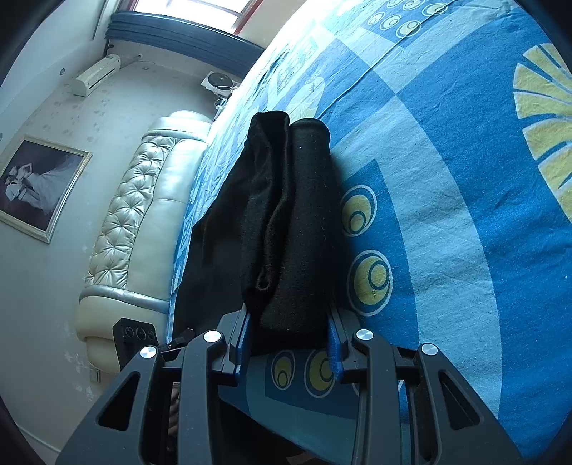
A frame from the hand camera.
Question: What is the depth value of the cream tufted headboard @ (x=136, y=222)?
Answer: roughly 108.2 cm

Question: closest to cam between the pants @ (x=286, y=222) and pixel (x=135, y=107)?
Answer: the pants @ (x=286, y=222)

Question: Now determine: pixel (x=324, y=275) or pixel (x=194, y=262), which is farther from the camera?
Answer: pixel (x=194, y=262)

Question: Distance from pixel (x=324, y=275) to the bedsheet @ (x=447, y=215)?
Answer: roughly 6.7 cm

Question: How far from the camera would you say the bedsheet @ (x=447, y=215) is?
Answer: roughly 8.4 cm

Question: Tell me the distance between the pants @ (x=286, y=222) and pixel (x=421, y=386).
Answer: roughly 9.5 cm

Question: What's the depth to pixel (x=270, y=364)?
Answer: roughly 17.2 cm

